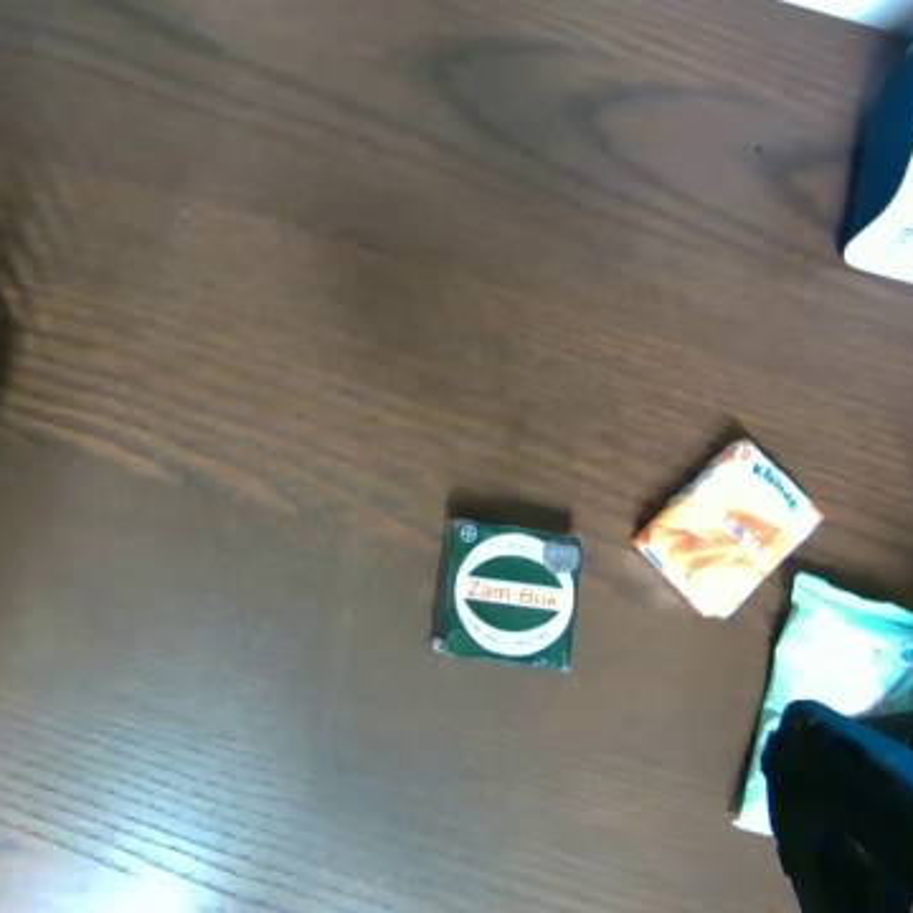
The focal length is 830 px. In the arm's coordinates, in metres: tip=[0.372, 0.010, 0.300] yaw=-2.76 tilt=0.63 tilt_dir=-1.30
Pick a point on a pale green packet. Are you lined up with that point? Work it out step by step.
Pale green packet: pixel (861, 655)
Spot straight below the gripper: (303, 634)
Error right in the picture: about 0.280 m
Error up in the picture: about -0.009 m
Picture right, in the arm's axes = (cos(yaw), sin(yaw)) = (cos(-2.76), sin(-2.76)) = (-0.928, -0.372)
Picture up, in the arm's axes = (-sin(yaw), cos(yaw)) = (0.372, -0.928)
Move = error right * picture right + error up * picture up = 0.280 * (-0.928, -0.372) + (-0.009) * (0.372, -0.928) = (-0.263, -0.096) m
Goal = tip + move = (0.372, 0.010) + (-0.263, -0.096) = (0.109, -0.086) m
Distance to move = sqrt((-0.263)^2 + (-0.096)^2) = 0.280 m
Lined up (within 0.02 m)? 0.280 >= 0.02, so no
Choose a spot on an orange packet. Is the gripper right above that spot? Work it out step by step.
Orange packet: pixel (739, 521)
Spot straight below the gripper: (303, 634)
Error right in the picture: about 0.205 m
Error up in the picture: about 0.055 m
Picture right, in the arm's axes = (cos(yaw), sin(yaw)) = (cos(-2.76), sin(-2.76)) = (-0.928, -0.372)
Picture up, in the arm's axes = (-sin(yaw), cos(yaw)) = (0.372, -0.928)
Move = error right * picture right + error up * picture up = 0.205 * (-0.928, -0.372) + 0.055 * (0.372, -0.928) = (-0.170, -0.127) m
Goal = tip + move = (0.372, 0.010) + (-0.170, -0.127) = (0.202, -0.117) m
Distance to move = sqrt((-0.170)^2 + (-0.127)^2) = 0.212 m
Lined up (within 0.02 m)? 0.212 >= 0.02, so no
